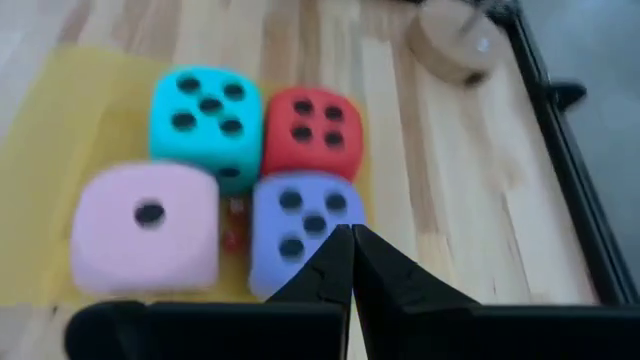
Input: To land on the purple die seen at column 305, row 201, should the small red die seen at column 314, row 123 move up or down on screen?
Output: down
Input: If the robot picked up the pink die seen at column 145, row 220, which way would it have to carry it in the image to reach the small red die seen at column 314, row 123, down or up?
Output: up
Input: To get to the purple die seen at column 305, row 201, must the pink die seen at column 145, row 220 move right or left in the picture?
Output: right
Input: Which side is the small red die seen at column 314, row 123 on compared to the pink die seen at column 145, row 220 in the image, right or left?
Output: right
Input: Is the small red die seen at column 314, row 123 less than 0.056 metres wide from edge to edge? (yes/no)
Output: no
